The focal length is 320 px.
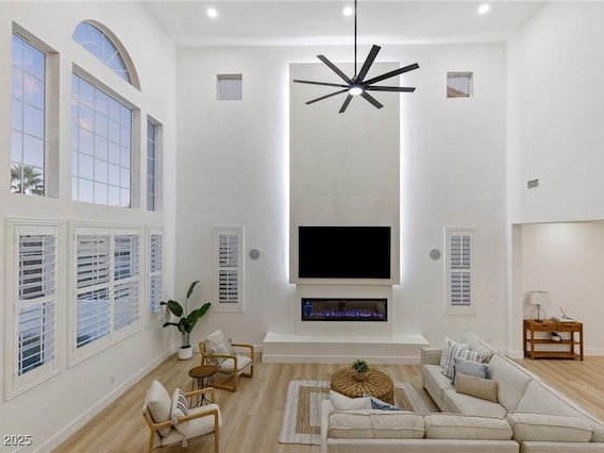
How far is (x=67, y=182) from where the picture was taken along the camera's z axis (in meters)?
3.77

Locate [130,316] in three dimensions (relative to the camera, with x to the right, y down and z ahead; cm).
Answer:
(-257, 135, 496)

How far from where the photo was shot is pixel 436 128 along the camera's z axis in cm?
633

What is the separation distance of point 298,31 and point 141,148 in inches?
140

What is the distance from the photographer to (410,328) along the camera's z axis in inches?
249

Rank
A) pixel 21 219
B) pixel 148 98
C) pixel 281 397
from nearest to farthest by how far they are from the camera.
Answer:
pixel 21 219
pixel 281 397
pixel 148 98

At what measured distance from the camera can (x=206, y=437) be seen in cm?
369

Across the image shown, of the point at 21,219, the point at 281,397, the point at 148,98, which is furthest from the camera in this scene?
the point at 148,98

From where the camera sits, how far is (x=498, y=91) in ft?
20.6

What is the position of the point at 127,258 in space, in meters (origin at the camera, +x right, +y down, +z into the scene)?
(-2.58, 0.48, 4.88)

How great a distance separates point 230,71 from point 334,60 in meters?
2.11

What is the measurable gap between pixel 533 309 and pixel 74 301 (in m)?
7.46

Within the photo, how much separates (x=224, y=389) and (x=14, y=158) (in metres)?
3.77

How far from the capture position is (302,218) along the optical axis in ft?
20.5

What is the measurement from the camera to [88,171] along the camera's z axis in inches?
170

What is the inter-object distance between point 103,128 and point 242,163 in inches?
97.9

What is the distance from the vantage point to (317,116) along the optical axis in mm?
6263

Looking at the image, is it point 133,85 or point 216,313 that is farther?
point 216,313

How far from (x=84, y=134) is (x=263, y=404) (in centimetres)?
424

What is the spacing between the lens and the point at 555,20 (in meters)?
4.95

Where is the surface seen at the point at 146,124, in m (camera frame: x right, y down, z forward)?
(-2.62, -1.71, 5.55)

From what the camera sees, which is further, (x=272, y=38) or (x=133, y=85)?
(x=272, y=38)

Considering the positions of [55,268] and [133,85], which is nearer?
[55,268]
